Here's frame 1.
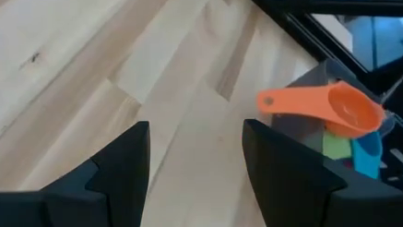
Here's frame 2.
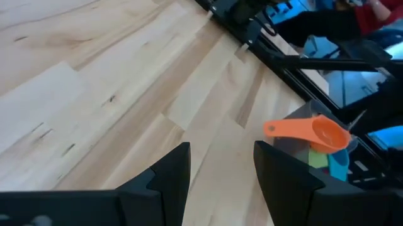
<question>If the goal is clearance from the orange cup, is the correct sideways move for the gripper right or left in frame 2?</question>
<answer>left</answer>
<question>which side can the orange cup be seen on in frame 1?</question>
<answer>right</answer>
